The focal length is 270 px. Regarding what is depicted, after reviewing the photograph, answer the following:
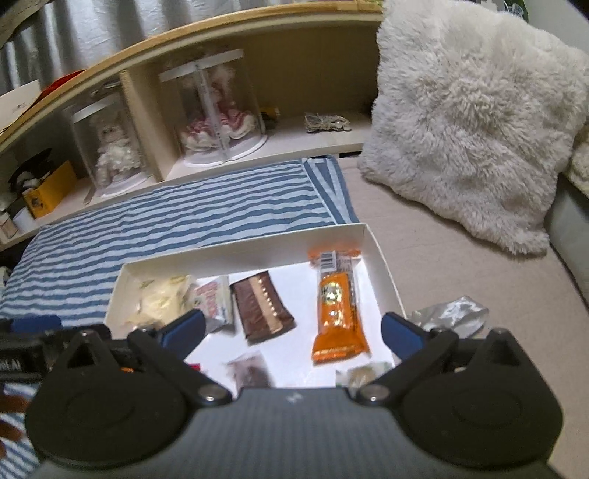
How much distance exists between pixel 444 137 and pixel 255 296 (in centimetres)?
31.7

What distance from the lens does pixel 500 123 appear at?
247 millimetres

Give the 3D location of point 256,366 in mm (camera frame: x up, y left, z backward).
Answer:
(-110, 35, -243)

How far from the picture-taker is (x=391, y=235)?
14.85 inches

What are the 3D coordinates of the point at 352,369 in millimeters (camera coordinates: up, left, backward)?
(-109, -54, -233)

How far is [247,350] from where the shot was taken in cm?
27.3

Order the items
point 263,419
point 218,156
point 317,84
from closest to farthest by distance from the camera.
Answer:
1. point 263,419
2. point 218,156
3. point 317,84

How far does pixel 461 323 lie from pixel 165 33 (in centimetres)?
59.7

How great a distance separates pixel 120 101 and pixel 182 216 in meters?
0.301

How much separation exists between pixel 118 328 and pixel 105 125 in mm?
453

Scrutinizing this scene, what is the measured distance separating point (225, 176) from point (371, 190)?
273 mm

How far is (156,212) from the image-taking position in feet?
1.472

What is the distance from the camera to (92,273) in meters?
0.367

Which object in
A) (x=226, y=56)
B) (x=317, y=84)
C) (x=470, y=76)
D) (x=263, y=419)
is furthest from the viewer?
(x=317, y=84)

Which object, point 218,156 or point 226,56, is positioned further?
point 218,156

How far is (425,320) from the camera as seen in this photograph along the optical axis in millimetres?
271

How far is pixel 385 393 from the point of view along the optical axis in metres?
0.056

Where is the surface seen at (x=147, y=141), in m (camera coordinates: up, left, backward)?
(0.210, 0.282, -0.444)

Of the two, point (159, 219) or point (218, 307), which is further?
point (159, 219)

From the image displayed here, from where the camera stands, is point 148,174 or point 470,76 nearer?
point 470,76

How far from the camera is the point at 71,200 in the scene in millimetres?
572

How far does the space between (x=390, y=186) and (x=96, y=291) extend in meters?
0.502

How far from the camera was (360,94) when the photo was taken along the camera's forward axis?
2.160 ft
